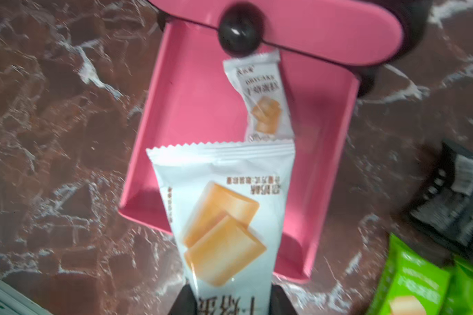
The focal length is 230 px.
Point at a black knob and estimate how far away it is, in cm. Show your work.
Location: (241, 21)
Edge pixels: (218, 29), (263, 29)
Apparent size = 263 − 218 = 45 px
Physical size ≈ 2.8 cm
Depth = focal length × physical size / apparent size = 230 × 2.8 / 45 = 14.3 cm
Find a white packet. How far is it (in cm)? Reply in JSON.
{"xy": [223, 184], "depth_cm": 8.6}
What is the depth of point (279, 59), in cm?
21.3
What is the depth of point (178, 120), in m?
0.241
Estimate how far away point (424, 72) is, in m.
0.214
